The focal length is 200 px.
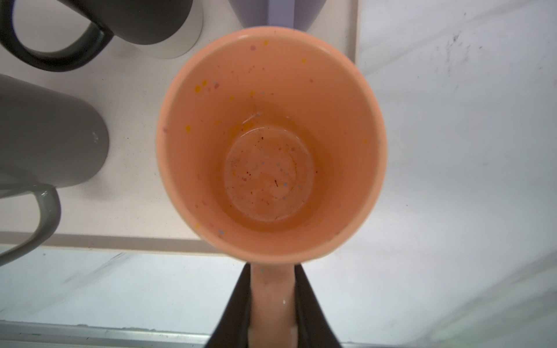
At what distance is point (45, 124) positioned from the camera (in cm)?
12.9

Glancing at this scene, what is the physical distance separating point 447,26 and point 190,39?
232 mm

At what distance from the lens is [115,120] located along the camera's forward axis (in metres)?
0.179

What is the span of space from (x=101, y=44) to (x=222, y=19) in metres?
0.094

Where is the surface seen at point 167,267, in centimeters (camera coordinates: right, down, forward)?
(-10.0, 9.4, 18.8)

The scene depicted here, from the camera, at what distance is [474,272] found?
0.189 metres

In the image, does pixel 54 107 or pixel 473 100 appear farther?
pixel 473 100

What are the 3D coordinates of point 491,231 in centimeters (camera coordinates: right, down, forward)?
(21.2, 6.1, 18.7)

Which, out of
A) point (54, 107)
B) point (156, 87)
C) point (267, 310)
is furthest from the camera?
point (156, 87)

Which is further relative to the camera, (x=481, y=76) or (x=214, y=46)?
(x=481, y=76)

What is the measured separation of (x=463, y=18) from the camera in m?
0.178

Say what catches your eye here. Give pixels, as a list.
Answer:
- orange cup [271,144]

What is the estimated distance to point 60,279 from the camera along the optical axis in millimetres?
189

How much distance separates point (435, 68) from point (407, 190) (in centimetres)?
10.9

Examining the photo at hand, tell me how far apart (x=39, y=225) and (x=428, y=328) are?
34.6 centimetres

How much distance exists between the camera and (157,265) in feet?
0.617

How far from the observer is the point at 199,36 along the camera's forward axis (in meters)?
0.175

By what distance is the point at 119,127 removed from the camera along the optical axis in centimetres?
17.9
